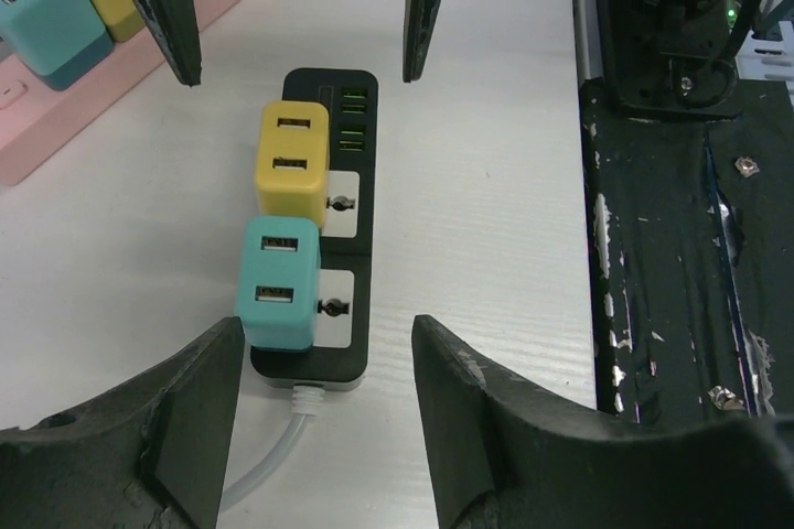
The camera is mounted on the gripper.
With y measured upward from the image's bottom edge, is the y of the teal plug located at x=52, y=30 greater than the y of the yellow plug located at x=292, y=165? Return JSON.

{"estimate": "yes"}

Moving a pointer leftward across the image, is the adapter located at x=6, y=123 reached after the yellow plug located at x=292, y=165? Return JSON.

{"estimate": "yes"}

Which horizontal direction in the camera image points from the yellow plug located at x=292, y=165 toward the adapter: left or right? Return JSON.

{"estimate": "left"}

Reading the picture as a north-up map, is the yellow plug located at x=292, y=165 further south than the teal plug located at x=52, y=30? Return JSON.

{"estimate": "yes"}

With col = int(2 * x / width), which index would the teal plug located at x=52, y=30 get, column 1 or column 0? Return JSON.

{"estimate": "column 0"}

